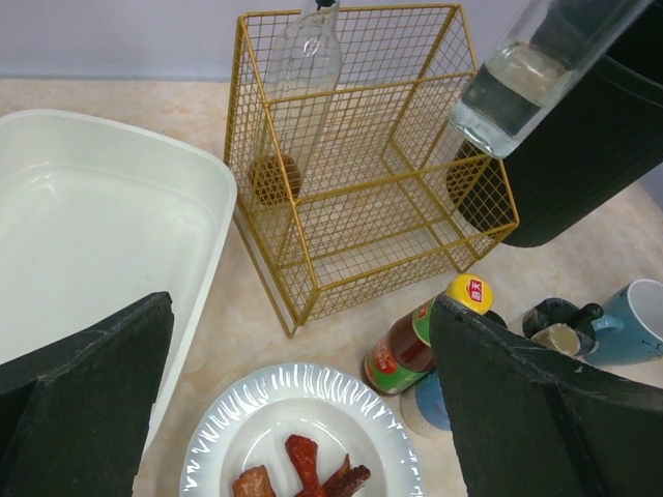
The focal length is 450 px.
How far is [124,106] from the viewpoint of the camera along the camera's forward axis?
608 millimetres

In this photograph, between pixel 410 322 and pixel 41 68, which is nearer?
pixel 410 322

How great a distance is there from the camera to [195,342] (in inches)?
17.83

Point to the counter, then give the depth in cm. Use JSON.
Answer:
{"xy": [244, 331], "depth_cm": 47.5}

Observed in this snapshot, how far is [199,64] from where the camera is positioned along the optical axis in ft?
2.265

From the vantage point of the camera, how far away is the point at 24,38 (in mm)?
575

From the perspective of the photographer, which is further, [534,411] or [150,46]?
[150,46]

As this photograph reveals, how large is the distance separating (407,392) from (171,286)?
273 millimetres

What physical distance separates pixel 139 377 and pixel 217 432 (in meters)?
0.292

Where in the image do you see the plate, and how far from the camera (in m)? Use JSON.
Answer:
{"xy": [337, 399], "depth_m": 0.426}

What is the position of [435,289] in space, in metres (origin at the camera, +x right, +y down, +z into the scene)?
(0.129, 0.052, 0.574)

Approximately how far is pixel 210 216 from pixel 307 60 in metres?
0.218

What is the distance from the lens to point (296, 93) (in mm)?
402

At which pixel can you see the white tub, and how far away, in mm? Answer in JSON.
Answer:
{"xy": [26, 229], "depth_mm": 465}

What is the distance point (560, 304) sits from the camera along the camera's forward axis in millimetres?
458

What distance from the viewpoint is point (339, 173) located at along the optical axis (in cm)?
64.4

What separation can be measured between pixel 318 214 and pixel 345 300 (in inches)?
4.96

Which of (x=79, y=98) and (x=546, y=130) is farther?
(x=79, y=98)

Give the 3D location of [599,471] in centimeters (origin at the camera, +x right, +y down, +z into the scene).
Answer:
(3.9, 3.3, 6.8)

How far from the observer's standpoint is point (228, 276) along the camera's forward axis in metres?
0.505
